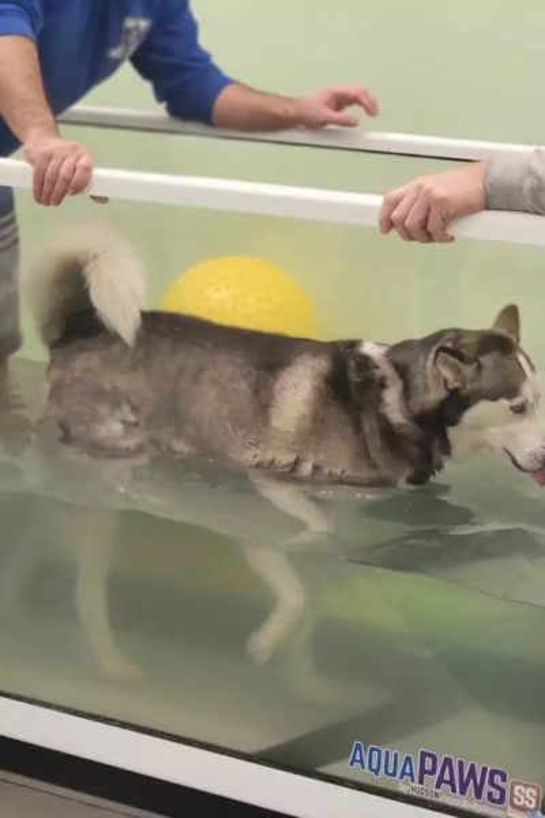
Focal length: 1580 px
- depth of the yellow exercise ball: 4.51 meters
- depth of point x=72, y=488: 4.47 meters
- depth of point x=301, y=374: 4.30 meters
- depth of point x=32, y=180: 4.13 meters
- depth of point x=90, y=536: 4.52 meters
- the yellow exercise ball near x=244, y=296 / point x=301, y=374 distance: 0.35 meters
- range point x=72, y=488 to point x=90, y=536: 0.15 meters
